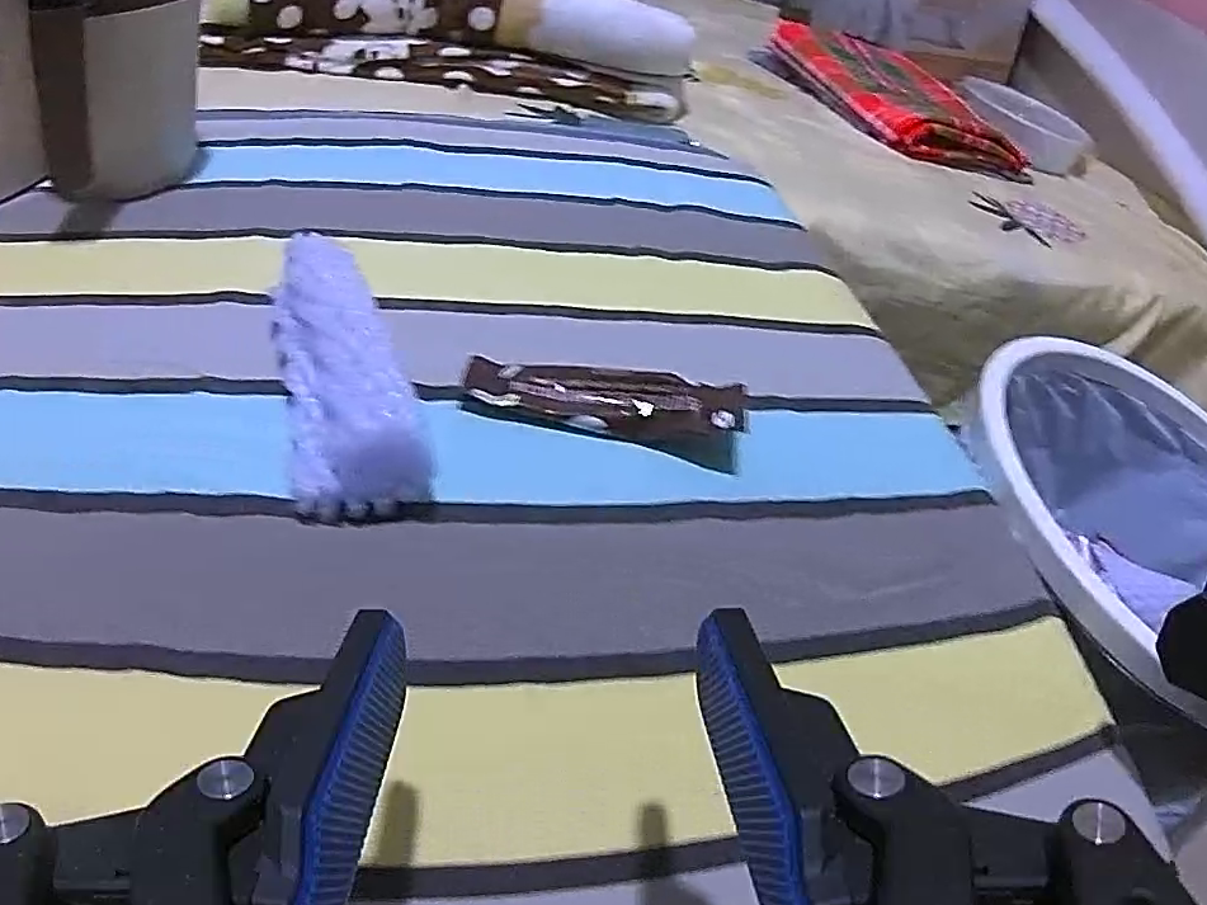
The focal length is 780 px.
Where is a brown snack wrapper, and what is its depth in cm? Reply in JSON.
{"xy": [606, 402], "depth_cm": 24.8}
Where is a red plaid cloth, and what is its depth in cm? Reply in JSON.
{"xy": [895, 95], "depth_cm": 85.5}
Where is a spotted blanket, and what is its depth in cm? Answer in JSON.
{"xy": [428, 6], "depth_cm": 67.2}
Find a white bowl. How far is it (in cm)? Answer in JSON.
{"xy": [1028, 127], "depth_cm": 94.3}
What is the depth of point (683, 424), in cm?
24.5
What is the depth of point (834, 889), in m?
0.063
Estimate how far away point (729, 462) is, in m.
0.250
